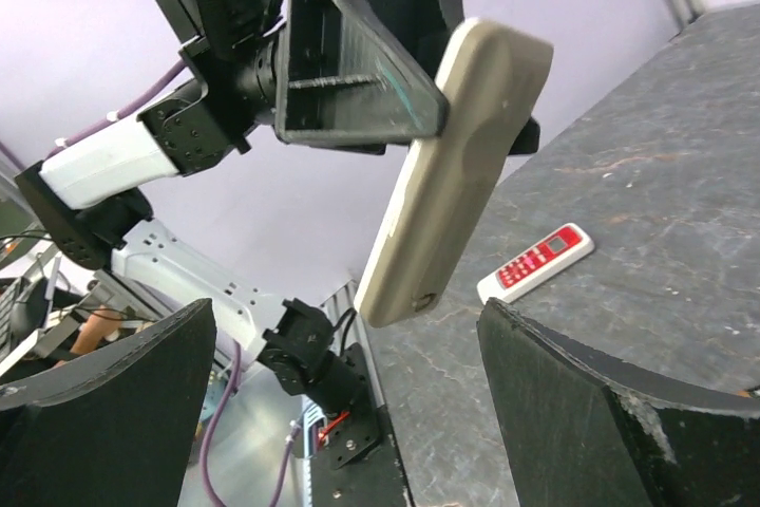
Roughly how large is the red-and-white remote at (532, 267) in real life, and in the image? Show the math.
Physical size ≈ 13.2 cm
Opposite edges: (482, 301), (585, 233)
Apparent size = √((585 − 482)² + (301 − 233)²) = 123 px
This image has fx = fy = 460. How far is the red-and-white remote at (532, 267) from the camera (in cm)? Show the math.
Distance = focal length × physical size ÷ apparent size = 460 × 13.2 ÷ 123 = 49.4 cm
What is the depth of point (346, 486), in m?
0.478
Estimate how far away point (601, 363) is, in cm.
9.1
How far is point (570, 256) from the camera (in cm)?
48.4
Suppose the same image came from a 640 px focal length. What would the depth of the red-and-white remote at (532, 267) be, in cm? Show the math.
Distance = focal length × physical size ÷ apparent size = 640 × 13.2 ÷ 123 = 68.7 cm
